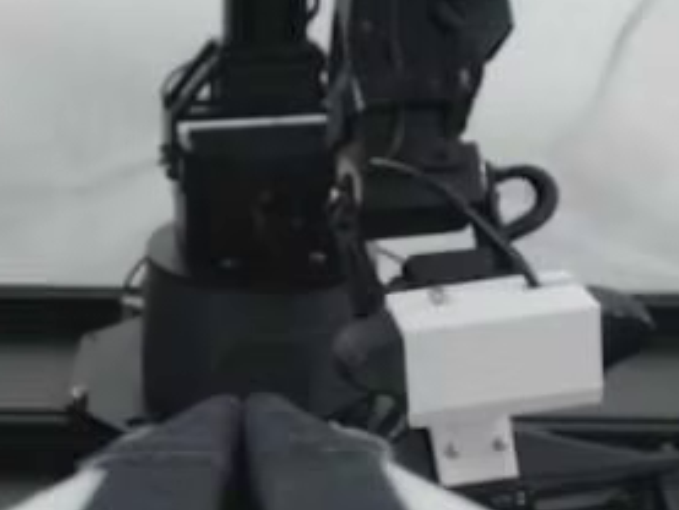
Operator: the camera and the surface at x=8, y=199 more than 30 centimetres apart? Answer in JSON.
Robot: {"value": true}
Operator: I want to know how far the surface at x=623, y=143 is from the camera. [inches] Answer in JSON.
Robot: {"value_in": 32.0}
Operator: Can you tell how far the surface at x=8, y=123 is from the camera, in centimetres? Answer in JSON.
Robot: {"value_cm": 77.7}
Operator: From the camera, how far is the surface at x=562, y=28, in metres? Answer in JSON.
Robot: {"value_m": 0.790}
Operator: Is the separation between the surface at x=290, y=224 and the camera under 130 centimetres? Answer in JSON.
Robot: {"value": true}
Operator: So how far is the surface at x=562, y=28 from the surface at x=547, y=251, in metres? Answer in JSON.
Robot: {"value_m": 0.117}
